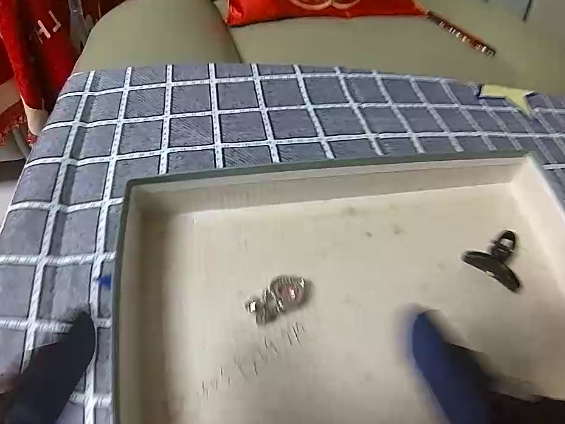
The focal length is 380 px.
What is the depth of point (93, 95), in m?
0.311
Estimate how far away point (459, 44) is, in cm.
57.9
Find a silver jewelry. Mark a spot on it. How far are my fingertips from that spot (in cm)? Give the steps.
Where the fingertips would meet: pixel (251, 300), depth: about 13.1 cm
Silver jewelry: pixel (279, 298), depth: about 18.9 cm
Ahead = object depth - fingertip depth = 18.9 - 13.1 = 5.8 cm
Right of the fingertips: about 1.4 cm
Down from the fingertips: about 1.5 cm
Straight-line distance = sqrt(ahead^2 + right^2 + down^2) = sqrt(5.8^2 + 1.4^2 + 1.5^2) = 6.2 cm
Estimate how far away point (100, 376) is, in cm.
16.8
